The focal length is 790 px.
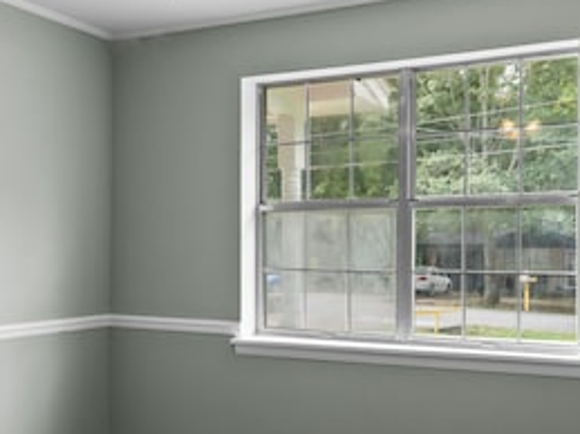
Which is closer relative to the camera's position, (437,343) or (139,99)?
(437,343)

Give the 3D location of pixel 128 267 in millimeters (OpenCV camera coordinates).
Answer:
(-899, 286, 4430)

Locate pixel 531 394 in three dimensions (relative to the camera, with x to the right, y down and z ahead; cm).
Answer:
(103, 76, 329)

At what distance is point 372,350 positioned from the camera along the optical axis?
12.0 feet

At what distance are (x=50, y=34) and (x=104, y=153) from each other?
692 mm

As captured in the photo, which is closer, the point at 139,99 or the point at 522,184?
the point at 522,184

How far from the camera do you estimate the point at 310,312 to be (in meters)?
4.09

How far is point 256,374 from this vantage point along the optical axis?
4.01 m

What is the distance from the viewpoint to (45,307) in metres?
4.05

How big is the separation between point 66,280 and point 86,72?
44.6 inches

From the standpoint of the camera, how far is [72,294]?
4.22 m

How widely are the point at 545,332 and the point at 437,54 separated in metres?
1.34

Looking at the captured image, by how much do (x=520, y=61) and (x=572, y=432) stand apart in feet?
5.36

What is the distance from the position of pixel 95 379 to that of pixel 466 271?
6.96 ft

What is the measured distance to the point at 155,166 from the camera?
438 centimetres

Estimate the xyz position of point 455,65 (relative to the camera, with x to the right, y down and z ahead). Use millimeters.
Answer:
(779, -705, 3709)

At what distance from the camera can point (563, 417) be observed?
3226mm

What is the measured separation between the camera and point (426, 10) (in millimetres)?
3663

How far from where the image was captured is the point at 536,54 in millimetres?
3477

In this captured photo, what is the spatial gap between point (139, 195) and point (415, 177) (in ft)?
5.13

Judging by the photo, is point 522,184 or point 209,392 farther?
point 209,392
